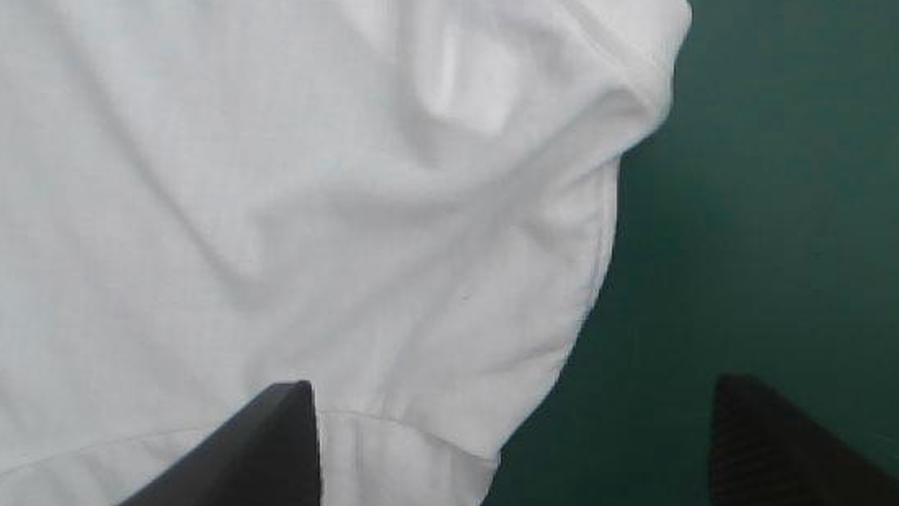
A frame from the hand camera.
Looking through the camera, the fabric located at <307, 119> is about 24.3 centimeters away.
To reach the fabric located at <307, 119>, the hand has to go left.
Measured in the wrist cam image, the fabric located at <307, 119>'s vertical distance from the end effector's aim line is 1.7 centimeters up.
